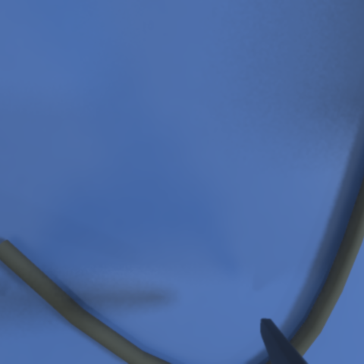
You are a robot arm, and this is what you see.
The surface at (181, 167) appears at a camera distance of 10.5 centimetres.
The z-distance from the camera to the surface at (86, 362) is 11.0 centimetres.
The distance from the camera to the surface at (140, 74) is 10.1 centimetres.
